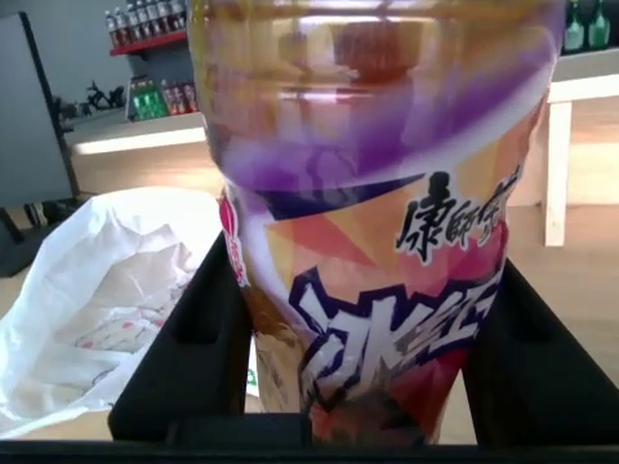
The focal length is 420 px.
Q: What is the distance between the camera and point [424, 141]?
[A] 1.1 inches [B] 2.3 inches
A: B
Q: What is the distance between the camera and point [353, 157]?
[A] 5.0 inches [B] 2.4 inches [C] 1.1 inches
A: B
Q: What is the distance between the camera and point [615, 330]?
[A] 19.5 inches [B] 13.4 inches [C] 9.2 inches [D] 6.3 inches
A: B
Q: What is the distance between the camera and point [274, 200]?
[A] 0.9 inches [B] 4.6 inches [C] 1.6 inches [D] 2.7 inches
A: D
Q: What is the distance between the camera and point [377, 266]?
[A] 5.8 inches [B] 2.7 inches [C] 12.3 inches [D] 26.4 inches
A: B
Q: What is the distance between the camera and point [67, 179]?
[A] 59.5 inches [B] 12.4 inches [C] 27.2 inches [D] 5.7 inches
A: C
